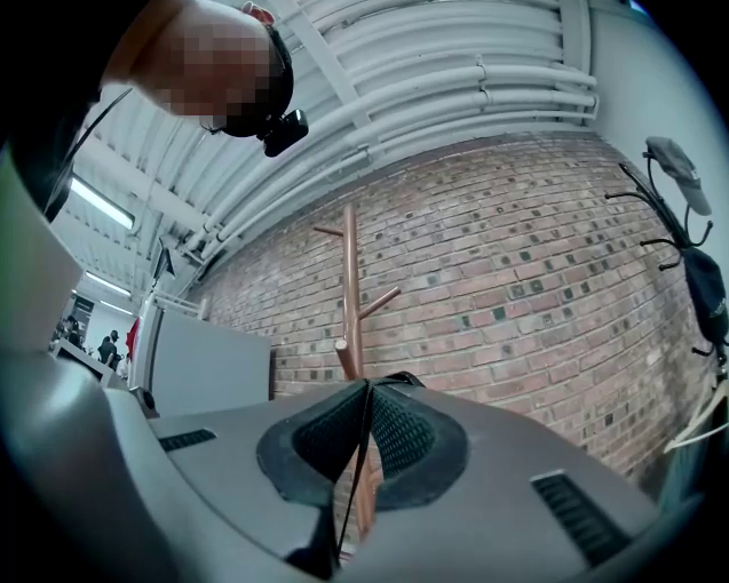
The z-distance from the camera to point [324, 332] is 0.725 m.
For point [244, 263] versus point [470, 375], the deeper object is point [244, 263].
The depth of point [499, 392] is 0.382 m.
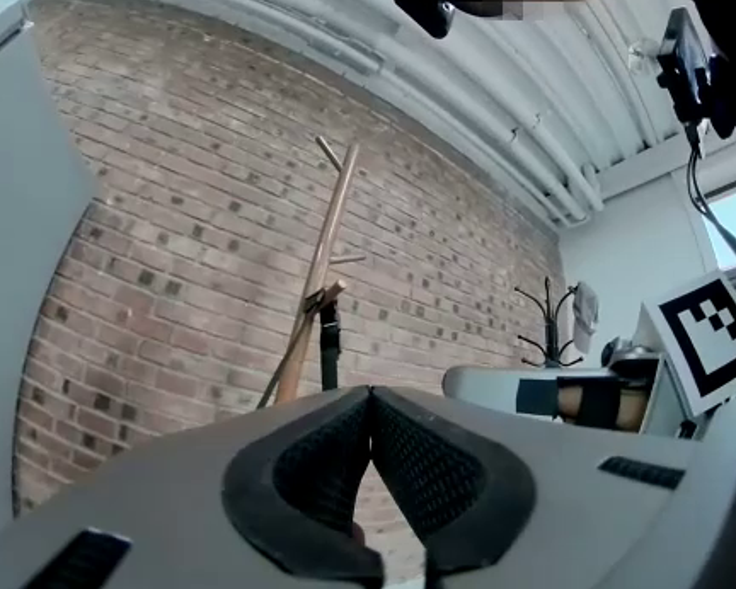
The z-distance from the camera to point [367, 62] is 0.911 m.
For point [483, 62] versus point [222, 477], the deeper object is point [483, 62].
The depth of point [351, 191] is 0.920 m.
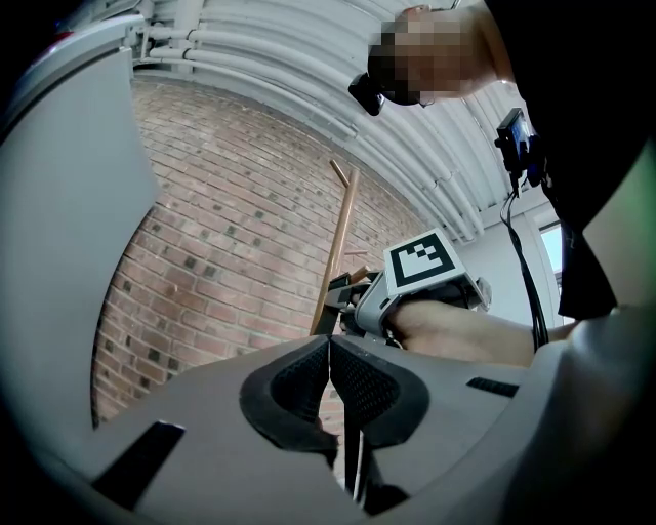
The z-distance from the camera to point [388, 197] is 1.193 m.
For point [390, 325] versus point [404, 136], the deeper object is point [404, 136].
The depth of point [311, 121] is 0.955 m.
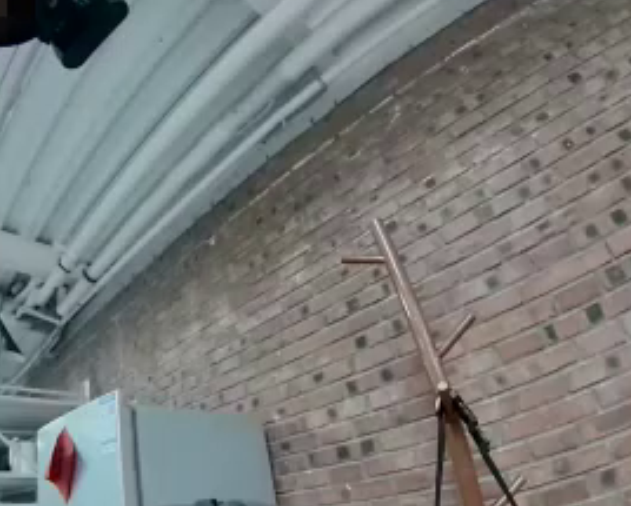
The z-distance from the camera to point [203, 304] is 1.478 m.
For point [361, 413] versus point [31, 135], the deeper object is point [31, 135].
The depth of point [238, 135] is 1.421 m.
